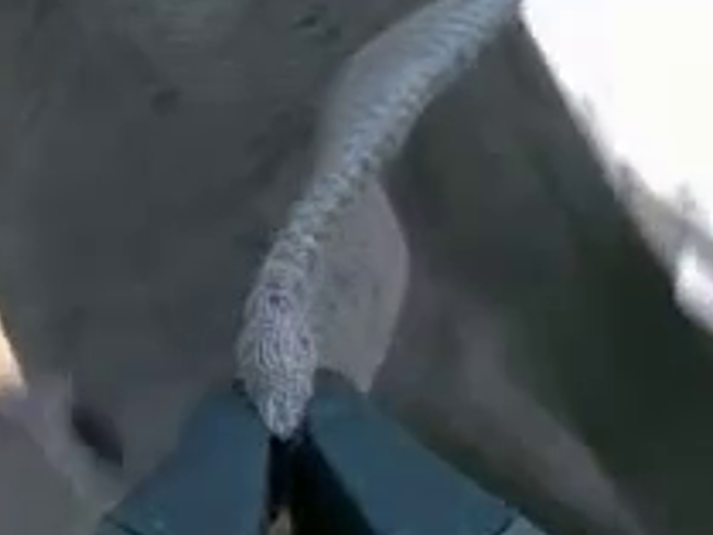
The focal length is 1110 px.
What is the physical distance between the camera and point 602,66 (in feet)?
1.603

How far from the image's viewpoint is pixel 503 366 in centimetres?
42.6

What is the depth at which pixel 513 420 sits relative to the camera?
0.418 metres

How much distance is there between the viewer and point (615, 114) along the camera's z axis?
1.568 feet

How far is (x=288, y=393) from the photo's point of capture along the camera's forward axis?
96mm

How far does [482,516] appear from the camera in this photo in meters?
0.077

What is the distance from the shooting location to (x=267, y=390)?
96 mm

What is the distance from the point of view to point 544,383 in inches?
16.78

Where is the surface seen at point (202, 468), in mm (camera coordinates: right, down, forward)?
(-12, 15, 81)

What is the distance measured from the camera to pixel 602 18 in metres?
0.498
